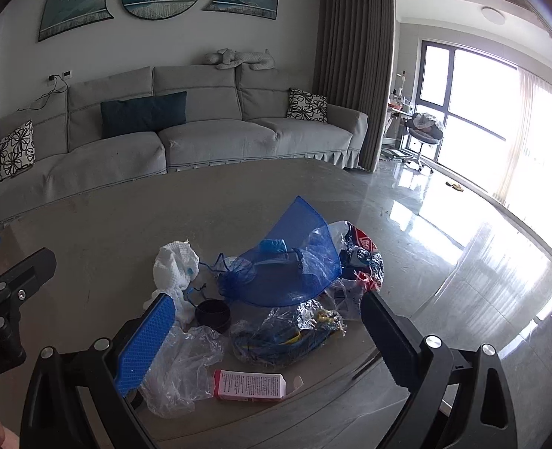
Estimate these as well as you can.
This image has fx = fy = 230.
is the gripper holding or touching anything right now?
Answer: No, the jaws are open and nothing is gripped between them.
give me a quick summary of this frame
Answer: An open black gripper faces a pile of plastic packaging and odds and ends on a shiny grey surface, with a grey sofa and bright windows behind.
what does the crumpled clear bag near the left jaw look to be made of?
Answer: It looks like thin see-through plastic.
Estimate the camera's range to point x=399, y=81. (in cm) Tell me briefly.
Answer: 281.5 cm from the camera.
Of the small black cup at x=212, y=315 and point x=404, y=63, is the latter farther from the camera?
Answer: yes
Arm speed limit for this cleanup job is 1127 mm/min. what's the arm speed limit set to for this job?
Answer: 1127 mm/min
